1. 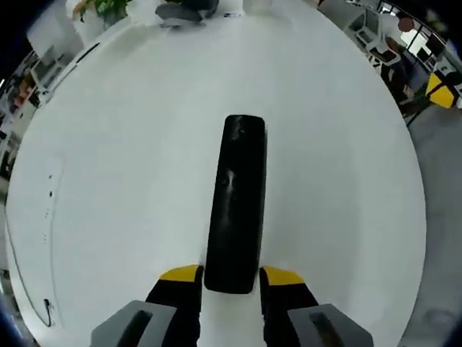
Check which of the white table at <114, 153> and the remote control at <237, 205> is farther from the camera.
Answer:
the white table
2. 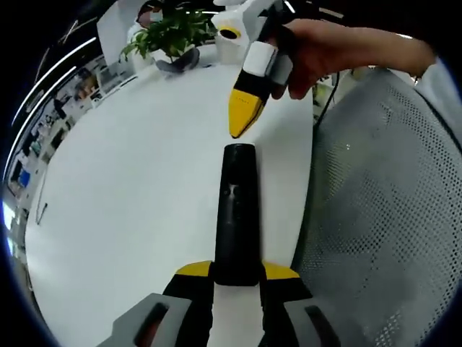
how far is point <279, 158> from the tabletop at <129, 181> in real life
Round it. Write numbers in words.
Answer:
twenty-one centimetres
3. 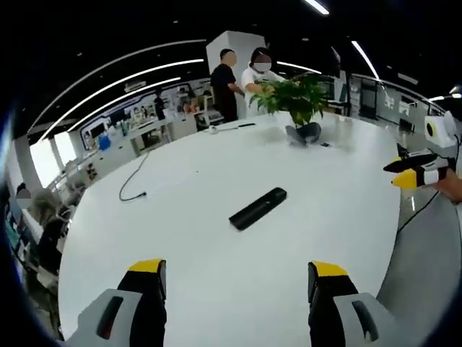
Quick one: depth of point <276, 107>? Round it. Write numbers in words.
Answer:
sixty-two centimetres
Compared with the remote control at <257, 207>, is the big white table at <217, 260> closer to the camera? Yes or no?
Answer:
yes
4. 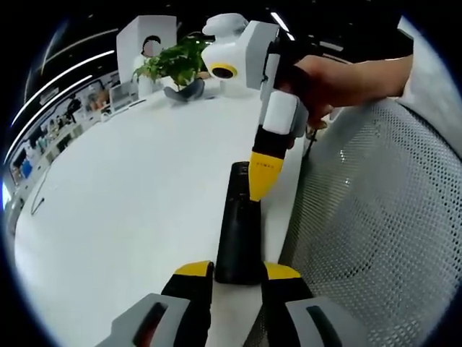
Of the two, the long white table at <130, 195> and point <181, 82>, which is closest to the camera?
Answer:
the long white table at <130, 195>
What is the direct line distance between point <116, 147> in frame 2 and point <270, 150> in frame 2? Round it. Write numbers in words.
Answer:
twenty-nine centimetres
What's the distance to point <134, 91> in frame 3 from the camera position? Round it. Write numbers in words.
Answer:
three hundred twelve centimetres
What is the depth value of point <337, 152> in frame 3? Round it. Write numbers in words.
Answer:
fifty-one centimetres
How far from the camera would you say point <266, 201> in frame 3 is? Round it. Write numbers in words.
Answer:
thirty-four centimetres
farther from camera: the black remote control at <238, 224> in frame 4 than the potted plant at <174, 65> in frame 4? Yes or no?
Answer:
no
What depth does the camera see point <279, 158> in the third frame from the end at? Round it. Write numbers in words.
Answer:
eighteen centimetres
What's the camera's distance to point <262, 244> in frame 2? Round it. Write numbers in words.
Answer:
thirteen centimetres
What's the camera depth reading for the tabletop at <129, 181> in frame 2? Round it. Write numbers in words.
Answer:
eighteen centimetres
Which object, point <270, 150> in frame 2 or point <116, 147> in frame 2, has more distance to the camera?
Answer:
point <116, 147> in frame 2
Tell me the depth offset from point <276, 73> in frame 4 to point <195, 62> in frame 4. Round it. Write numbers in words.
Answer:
thirty-seven centimetres
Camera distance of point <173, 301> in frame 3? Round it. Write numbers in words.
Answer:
eighteen centimetres
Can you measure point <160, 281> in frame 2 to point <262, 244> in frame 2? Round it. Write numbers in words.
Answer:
eleven centimetres
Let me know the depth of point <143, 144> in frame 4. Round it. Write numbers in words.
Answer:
twenty-nine centimetres
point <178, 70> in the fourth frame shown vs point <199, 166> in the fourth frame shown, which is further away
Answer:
point <178, 70> in the fourth frame shown
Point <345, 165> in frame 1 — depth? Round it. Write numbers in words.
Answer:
fifteen centimetres
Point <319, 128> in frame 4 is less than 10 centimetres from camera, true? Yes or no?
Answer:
no
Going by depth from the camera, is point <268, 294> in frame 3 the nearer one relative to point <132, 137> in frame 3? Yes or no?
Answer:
yes
